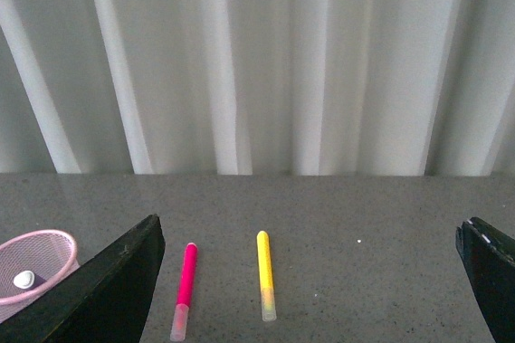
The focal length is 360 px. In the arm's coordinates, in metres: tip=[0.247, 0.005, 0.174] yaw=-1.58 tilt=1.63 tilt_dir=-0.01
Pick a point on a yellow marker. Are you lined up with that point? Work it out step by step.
Yellow marker: at (266, 277)
Going straight down, the gripper lands: below the image
Error right in the image ≈ -0.029 m
Error up in the image ≈ 0.236 m
Image right, in the arm's axes = (cos(yaw), sin(yaw)) = (cos(-1.58), sin(-1.58)) = (-0.009, -1.000)
Image up, in the arm's axes = (-sin(yaw), cos(yaw)) = (1.000, -0.009)
Move = error right × image right + error up × image up = -0.029 × (-0.009, -1.000) + 0.236 × (1.000, -0.009) = (0.236, 0.027) m
New position = tip + move = (0.247, 0.005) + (0.236, 0.027) = (0.483, 0.032) m
Distance to move = √(0.236² + 0.027²) = 0.238 m
Lined up (within 0.02 m)? 0.238 ≥ 0.02, so no
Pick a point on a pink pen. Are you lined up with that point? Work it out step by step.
Pink pen: at (187, 277)
Going straight down, the gripper lands: below the image
Error right in the image ≈ -0.123 m
Error up in the image ≈ 0.234 m
Image right, in the arm's axes = (cos(yaw), sin(yaw)) = (cos(-1.58), sin(-1.58)) = (-0.009, -1.000)
Image up, in the arm's axes = (-sin(yaw), cos(yaw)) = (1.000, -0.009)
Move = error right × image right + error up × image up = -0.123 × (-0.009, -1.000) + 0.234 × (1.000, -0.009) = (0.235, 0.121) m
New position = tip + move = (0.247, 0.005) + (0.235, 0.121) = (0.482, 0.126) m
Distance to move = √(0.235² + 0.121²) = 0.264 m
Lined up (within 0.02 m)? 0.264 ≥ 0.02, so no
